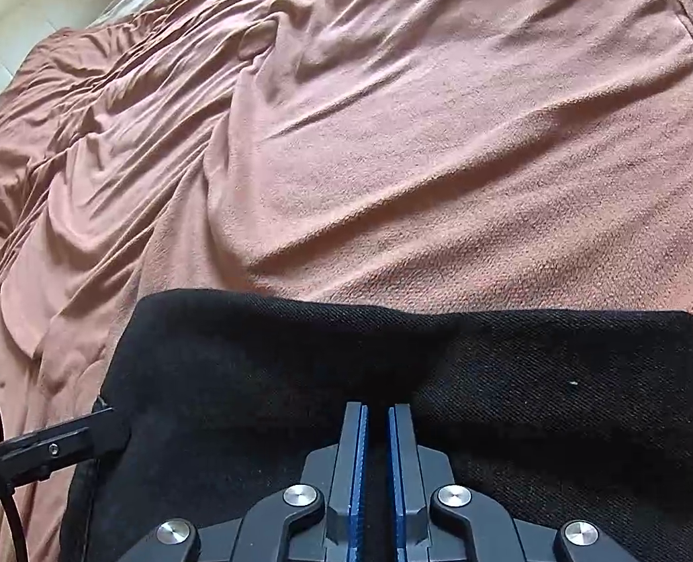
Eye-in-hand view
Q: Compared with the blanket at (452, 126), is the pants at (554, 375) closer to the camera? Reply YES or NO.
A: YES
